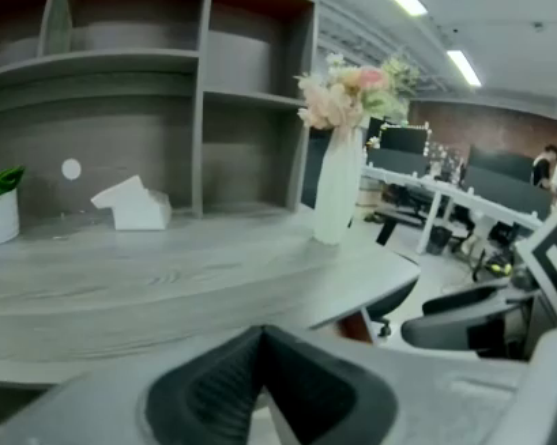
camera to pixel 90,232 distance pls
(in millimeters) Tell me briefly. The estimated depth of pixel 90,232 from the camera is 298mm.
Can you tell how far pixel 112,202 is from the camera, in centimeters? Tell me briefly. Pixel 112,202 has a depth from the camera of 30.0cm.
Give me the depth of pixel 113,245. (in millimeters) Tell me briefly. The distance from the camera to pixel 113,245 is 274mm.
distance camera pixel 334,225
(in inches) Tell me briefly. From the lens, pixel 334,225 is about 14.4in away.
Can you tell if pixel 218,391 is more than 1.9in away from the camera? yep
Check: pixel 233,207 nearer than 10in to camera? nope
